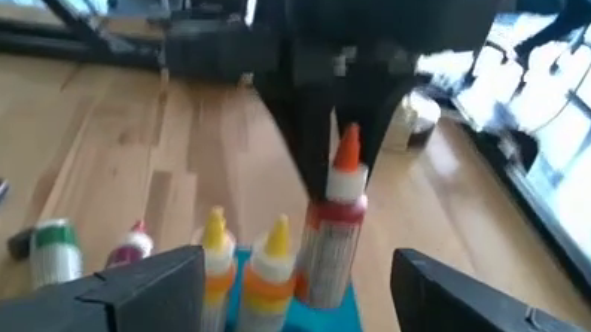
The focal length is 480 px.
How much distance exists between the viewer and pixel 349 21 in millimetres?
228

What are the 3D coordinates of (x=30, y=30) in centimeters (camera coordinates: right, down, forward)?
(-35.7, -18.3, 62.8)

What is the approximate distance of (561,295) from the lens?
45.6 cm

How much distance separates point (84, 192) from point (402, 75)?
0.311 m

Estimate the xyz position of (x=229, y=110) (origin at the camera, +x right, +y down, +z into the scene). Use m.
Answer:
(-0.083, -0.068, 0.601)

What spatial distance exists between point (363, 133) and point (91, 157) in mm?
313

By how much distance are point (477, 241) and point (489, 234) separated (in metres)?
0.022

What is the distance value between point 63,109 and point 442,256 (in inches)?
17.05

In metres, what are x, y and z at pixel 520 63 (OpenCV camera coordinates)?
(1.425, -0.652, 3.203)

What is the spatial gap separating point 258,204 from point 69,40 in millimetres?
371

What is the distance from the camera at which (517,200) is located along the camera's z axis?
56.8 centimetres

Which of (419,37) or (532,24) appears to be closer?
(419,37)

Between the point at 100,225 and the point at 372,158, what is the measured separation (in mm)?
249

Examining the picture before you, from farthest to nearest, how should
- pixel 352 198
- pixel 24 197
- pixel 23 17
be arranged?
pixel 23 17, pixel 24 197, pixel 352 198

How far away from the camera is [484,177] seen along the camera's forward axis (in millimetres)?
598

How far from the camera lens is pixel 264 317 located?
0.993 feet

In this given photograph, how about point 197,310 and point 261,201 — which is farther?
point 261,201

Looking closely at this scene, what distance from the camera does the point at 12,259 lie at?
0.352 m

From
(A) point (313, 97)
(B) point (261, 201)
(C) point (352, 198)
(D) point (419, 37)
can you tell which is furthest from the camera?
(B) point (261, 201)

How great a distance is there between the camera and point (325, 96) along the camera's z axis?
24.3cm

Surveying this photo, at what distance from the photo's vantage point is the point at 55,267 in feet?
1.048

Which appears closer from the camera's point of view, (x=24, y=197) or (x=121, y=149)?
(x=24, y=197)

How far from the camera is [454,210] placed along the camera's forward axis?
0.530 metres
